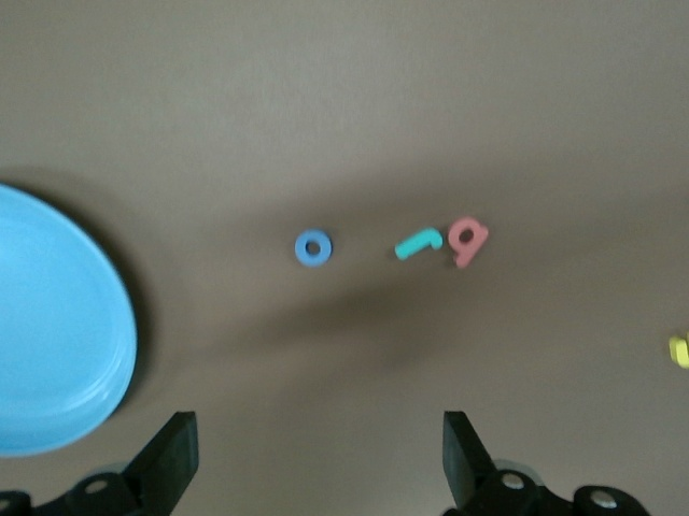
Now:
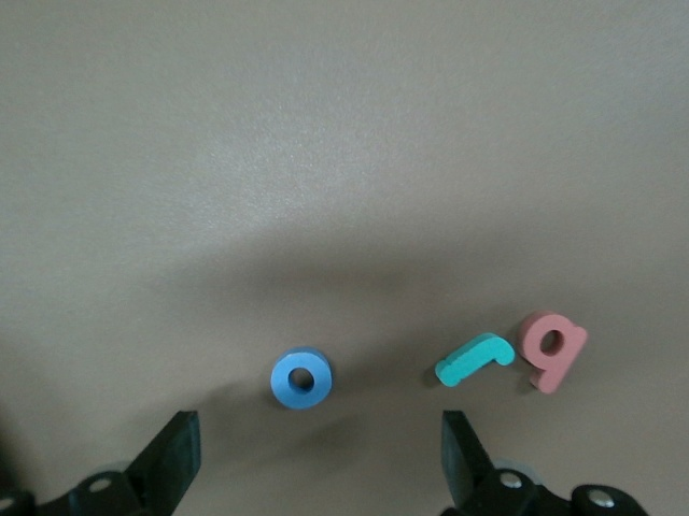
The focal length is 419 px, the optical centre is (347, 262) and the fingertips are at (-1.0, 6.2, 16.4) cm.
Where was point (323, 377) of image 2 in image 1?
[326, 248]
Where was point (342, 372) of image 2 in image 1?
[338, 245]
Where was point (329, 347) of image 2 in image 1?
[330, 230]
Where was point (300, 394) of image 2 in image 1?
[312, 257]
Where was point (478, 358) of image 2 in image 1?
[420, 243]
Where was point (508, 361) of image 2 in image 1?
[438, 246]
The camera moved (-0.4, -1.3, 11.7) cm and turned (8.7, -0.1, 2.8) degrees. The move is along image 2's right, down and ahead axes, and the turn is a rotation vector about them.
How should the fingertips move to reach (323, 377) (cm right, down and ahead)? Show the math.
Match in image 1: (326, 248)
Lens distortion: small
Corrected for the turn = (326, 248) rotated by (-8.7, 0.1, -2.8) degrees = (327, 313)
Parallax in y = 313 - 377 = -64 px
Pixels from centre = 313 - 262 = 51 px
Depth = (focal length × move down - pixels from centre × move ahead) / parallax = (419 × (-1.3) - 51 × 11.7) / (-64) = (-544.7 - 596.7) / (-64) = -1141.4 / (-64) = 17.8 cm
Right of the camera = (x - centre x) × depth / focal length = (323 - 347) × 17.8 / 419 = -1.0 cm
Down from the camera = (y - centre y) × depth / focal length = (377 - 262) × 17.8 / 419 = 4.9 cm
From the fingertips = (right, down, depth) - fingertips = (-1.0, 4.9, 17.8) - (-1.0, 6.2, 16.4) = (0.0, -1.3, 1.4) cm
Would closing now pinch that exact spot? maybe
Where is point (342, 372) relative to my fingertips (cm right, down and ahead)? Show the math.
Match in image 1: (338, 245)
Lens distortion: small
Corrected for the turn = (338, 245) rotated by (-8.7, 0.1, -2.8) degrees = (339, 309)
Parallax in y = 309 - 372 = -63 px
Pixels from centre = 309 - 262 = 47 px
Depth = (focal length × move down - pixels from centre × move ahead) / parallax = (419 × (-1.3) - 47 × 11.7) / (-63) = (-544.7 - 549.9) / (-63) = -1094.6 / (-63) = 17.4 cm
Right of the camera = (x - centre x) × depth / focal length = (342 - 347) × 17.4 / 419 = -0.2 cm
Down from the camera = (y - centre y) × depth / focal length = (372 - 262) × 17.4 / 419 = 4.6 cm
From the fingertips = (right, down, depth) - fingertips = (-0.2, 4.6, 17.4) - (-1.0, 6.2, 16.4) = (0.8, -1.6, 1.0) cm
Would closing now pinch that exact spot? maybe
